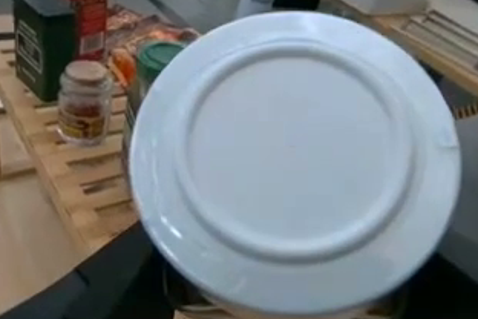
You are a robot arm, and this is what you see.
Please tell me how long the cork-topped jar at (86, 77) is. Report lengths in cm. around 6.5cm
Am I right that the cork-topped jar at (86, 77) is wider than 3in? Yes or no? no
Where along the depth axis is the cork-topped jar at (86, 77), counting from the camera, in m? around 0.375m
